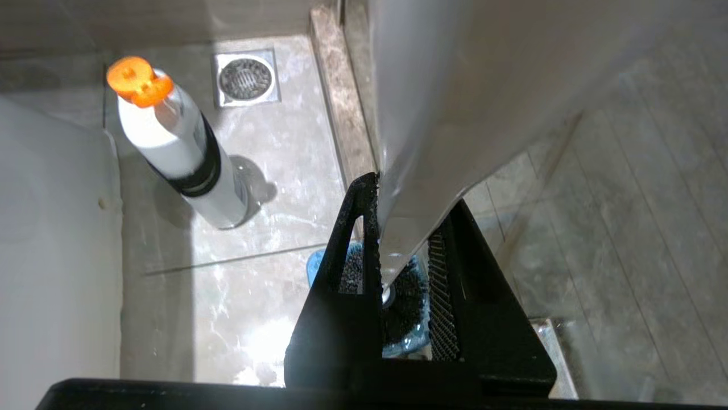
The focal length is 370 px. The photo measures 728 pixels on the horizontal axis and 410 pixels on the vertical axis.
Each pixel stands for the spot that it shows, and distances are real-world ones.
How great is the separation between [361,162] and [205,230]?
228 mm

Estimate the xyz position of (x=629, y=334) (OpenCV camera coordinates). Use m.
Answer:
(0.352, 0.173, 0.477)

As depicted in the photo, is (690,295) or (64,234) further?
(690,295)

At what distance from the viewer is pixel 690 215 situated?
56.6 centimetres

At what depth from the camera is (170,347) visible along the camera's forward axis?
43.8 cm

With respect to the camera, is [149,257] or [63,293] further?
[149,257]

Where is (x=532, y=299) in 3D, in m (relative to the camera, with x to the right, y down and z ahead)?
(0.224, 0.126, 0.482)

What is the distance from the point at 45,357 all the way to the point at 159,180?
25.0cm

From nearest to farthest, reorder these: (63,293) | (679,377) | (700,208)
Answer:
(63,293), (679,377), (700,208)

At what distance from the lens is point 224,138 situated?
0.54 metres

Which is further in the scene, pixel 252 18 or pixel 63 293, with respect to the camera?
pixel 252 18

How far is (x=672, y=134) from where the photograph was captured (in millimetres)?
619

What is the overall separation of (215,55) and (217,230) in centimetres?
28.9

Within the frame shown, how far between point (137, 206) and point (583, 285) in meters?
0.61

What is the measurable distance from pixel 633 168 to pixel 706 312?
22.7cm

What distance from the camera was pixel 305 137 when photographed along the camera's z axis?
556 mm

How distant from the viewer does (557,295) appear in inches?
19.13

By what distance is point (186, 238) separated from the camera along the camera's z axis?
485mm

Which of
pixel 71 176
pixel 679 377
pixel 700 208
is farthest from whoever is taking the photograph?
pixel 700 208

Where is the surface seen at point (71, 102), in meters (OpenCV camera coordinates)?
(-0.422, -0.146, 0.531)

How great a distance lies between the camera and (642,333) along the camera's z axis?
1.574 ft

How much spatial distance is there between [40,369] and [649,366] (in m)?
0.67

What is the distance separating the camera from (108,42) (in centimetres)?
54.4
